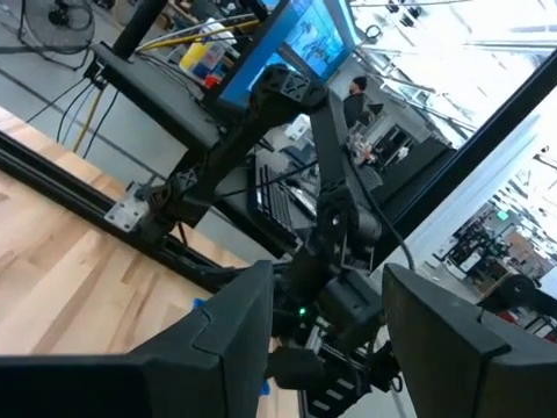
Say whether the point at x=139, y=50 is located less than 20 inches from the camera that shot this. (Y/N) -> N.
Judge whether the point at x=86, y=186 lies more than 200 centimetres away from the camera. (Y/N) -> N.
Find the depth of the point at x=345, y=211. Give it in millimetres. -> Roughly 429 millimetres.
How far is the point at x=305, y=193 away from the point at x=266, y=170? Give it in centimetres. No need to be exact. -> Roughly 18 centimetres.
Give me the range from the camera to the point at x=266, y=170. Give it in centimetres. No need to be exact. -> Roughly 137 centimetres.
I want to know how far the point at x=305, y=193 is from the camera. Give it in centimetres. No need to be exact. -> Roughly 143 centimetres.
